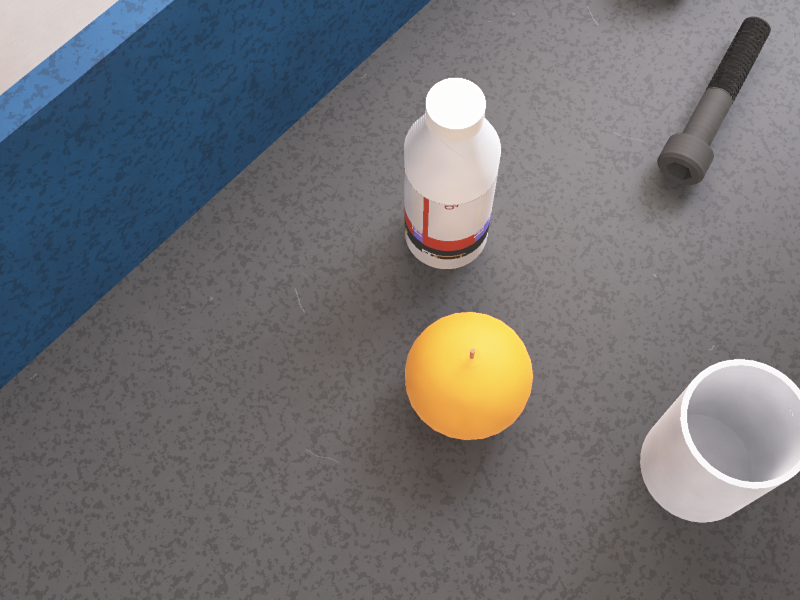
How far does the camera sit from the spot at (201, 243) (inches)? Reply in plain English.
Roughly 25.3 in from the viewpoint.
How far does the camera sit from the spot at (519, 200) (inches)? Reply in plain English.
Roughly 25.6 in from the viewpoint.
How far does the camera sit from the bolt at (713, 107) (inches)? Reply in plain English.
Roughly 25.4 in from the viewpoint.
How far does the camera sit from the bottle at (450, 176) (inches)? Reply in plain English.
Roughly 20.9 in from the viewpoint.
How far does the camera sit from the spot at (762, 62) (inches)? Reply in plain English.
Roughly 27.1 in from the viewpoint.
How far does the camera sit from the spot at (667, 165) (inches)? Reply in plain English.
Roughly 25.3 in from the viewpoint.
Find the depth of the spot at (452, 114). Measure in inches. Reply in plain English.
Roughly 19.9 in.
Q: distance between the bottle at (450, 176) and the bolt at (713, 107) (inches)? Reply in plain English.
roughly 8.5 in
